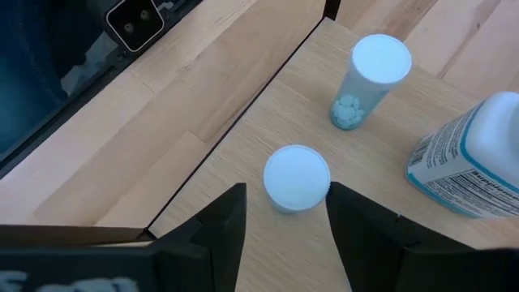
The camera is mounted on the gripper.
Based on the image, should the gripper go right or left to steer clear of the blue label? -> Left
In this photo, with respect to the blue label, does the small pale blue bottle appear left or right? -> Left
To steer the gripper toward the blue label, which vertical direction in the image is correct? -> Up
